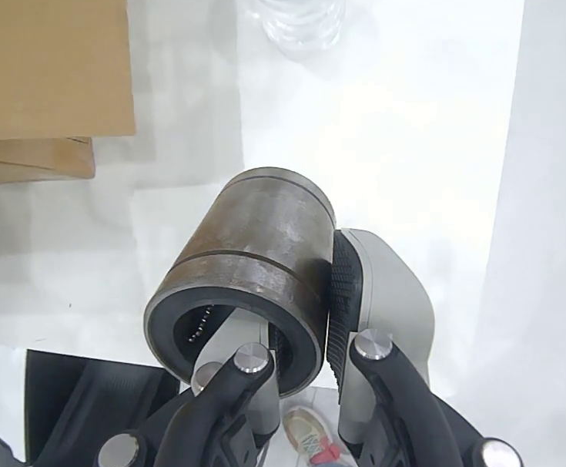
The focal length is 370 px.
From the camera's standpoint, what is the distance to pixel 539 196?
2.764ft

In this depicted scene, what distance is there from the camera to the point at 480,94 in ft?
1.009

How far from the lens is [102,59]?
20.9 centimetres

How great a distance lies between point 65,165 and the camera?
1.077 ft

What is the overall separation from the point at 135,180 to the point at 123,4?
0.601 feet

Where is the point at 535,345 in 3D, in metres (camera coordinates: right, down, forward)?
(0.615, 0.282, 0.855)

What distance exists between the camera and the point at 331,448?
850 millimetres

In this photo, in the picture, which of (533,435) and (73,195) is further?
(533,435)

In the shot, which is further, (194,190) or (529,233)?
(529,233)

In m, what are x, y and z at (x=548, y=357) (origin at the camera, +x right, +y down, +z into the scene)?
(0.646, 0.311, 0.849)

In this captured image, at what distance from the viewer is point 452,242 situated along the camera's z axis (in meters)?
0.322

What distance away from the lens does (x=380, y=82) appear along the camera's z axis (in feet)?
1.049

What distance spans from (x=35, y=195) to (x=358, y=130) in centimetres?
31.9

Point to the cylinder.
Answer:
(251, 283)

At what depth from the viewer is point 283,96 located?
33.4 cm

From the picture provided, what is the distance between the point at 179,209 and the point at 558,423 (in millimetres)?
1054

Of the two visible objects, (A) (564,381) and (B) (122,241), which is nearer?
(B) (122,241)
